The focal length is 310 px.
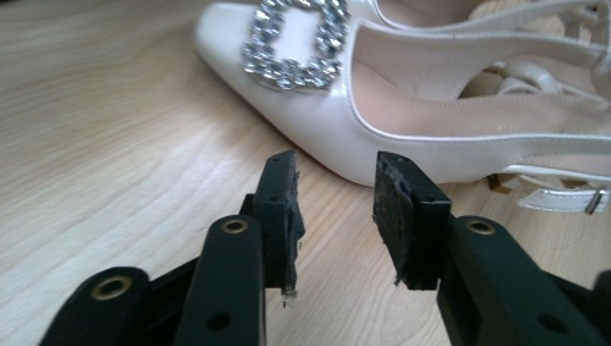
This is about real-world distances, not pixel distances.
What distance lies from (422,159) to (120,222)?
12.9cm

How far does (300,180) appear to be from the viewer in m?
0.157

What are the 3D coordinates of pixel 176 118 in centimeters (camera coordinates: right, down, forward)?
(-6.0, -2.5, 14.5)

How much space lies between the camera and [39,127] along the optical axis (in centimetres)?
12.2

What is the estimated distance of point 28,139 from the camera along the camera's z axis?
0.392ft

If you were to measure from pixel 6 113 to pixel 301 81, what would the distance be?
11.5 cm

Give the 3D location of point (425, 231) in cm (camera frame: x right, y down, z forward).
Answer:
(2.9, 1.4, 7.5)

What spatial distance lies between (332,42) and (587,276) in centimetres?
23.3

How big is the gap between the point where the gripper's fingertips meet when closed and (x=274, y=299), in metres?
0.059

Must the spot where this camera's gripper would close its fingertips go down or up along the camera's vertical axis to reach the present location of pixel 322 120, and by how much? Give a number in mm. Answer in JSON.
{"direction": "up", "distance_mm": 25}

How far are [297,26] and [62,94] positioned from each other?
4.07 inches

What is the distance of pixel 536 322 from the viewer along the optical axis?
0.156 feet

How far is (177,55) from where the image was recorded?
0.158 metres

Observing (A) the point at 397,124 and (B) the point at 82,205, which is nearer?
(B) the point at 82,205

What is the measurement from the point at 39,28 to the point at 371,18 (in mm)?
155

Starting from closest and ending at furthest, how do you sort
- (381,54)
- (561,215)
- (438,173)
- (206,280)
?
(206,280)
(438,173)
(381,54)
(561,215)

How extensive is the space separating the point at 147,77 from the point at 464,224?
0.146 meters

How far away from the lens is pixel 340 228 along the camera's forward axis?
0.155 metres

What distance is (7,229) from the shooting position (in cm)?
10.7

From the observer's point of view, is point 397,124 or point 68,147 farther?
point 397,124

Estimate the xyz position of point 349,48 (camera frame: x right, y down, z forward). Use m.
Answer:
(0.019, -0.054, 0.136)

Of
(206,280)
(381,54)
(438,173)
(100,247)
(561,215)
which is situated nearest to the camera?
(206,280)

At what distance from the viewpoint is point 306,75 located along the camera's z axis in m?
0.129

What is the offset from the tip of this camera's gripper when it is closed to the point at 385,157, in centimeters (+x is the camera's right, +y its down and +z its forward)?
(1.5, -0.7, -1.5)

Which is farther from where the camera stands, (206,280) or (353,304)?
(353,304)

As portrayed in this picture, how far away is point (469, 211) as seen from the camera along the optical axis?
19.3 cm

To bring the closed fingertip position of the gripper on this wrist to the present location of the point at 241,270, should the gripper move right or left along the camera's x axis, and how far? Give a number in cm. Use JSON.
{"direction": "left", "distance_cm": 2.2}
